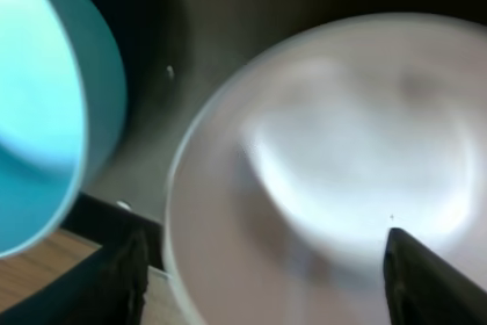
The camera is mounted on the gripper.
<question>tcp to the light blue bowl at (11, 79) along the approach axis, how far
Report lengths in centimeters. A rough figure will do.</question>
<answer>9</answer>
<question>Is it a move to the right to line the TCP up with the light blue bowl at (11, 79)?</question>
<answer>no</answer>
